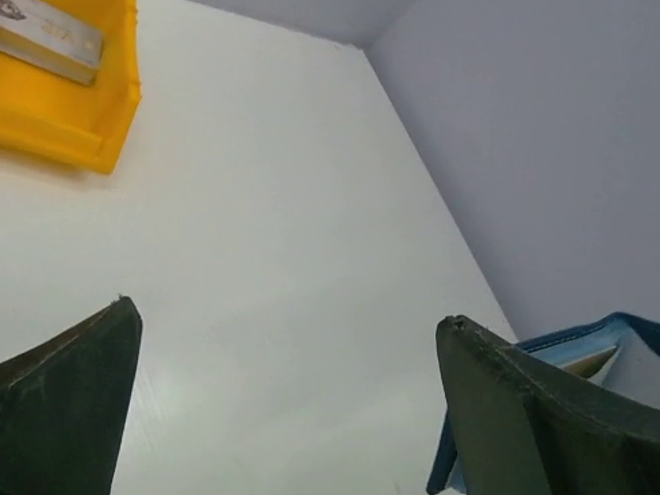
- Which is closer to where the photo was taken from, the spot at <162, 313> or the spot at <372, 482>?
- The spot at <162, 313> is closest.
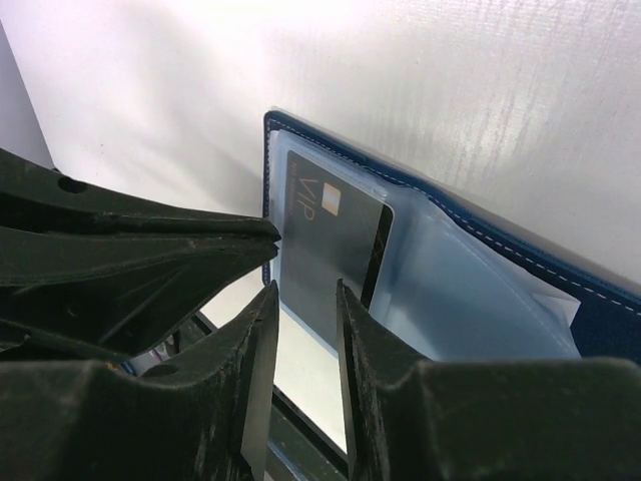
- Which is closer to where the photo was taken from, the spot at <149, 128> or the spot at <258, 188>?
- The spot at <258, 188> is closest.
